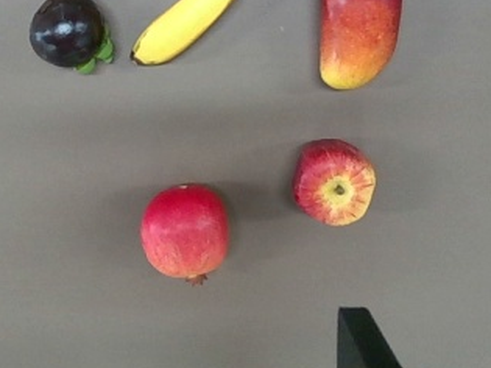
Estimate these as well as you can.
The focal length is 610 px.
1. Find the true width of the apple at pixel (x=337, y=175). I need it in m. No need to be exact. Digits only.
0.06
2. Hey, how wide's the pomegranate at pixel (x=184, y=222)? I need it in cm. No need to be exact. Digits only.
7
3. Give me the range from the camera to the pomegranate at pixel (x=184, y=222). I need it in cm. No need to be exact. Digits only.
50
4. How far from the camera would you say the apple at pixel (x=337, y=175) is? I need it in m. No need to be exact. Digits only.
0.48
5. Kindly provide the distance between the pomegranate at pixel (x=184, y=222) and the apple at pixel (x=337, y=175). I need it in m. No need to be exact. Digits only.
0.13
